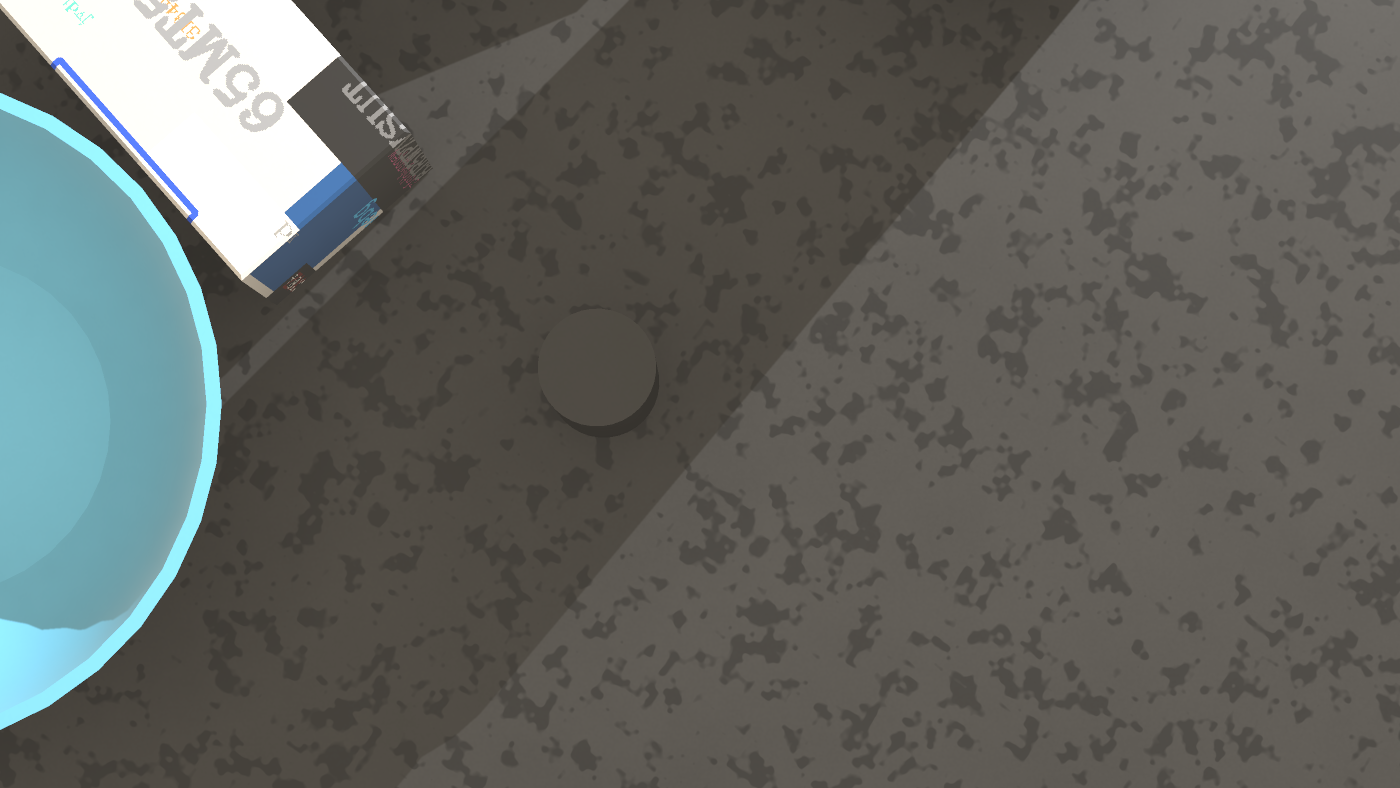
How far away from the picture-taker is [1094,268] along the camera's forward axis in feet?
1.602

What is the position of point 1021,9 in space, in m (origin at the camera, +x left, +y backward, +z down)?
(-0.071, -0.493, -0.085)

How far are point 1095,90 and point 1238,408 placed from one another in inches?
3.00

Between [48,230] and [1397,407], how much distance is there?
0.292m

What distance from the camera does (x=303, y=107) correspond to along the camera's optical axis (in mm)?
452

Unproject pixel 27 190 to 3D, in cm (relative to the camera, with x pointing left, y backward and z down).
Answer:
(14.1, -47.1, -4.3)

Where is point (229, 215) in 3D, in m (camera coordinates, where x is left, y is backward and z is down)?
(0.095, -0.450, -0.036)

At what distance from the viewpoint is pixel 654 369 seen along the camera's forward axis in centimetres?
45.4

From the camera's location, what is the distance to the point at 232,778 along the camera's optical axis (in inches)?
18.84

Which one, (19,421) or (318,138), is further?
(19,421)

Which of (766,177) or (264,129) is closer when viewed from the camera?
(264,129)

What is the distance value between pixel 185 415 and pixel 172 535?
27 millimetres

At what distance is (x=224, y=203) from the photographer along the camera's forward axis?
0.451m

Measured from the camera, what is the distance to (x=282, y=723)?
480 mm

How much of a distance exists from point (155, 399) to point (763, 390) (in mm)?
129

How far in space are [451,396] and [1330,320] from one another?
0.192 metres

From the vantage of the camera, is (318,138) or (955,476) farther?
(955,476)

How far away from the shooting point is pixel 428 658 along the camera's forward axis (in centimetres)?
48.1

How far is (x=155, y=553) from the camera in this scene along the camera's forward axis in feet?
1.490

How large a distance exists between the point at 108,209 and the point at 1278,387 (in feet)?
0.823

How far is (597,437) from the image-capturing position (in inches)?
19.10
